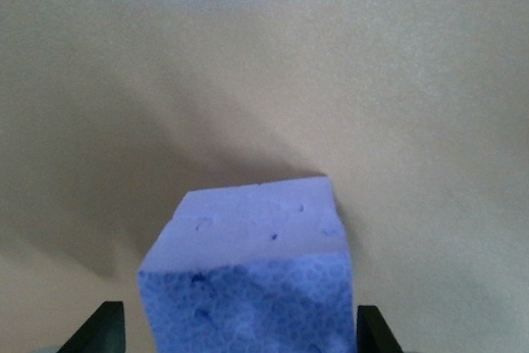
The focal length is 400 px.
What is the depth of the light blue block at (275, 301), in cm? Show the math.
True span ~ 5.6 cm
Opposite edges: (147, 315), (351, 294)
Apparent span = sqrt((351 - 147)**2 + (315 - 294)**2) = 205 px
Depth = focal length * true span / apparent span = 400 * 5.6 / 205 = 10.9 cm
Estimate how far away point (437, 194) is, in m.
0.159
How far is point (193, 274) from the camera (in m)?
0.103
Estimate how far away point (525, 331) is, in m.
0.180
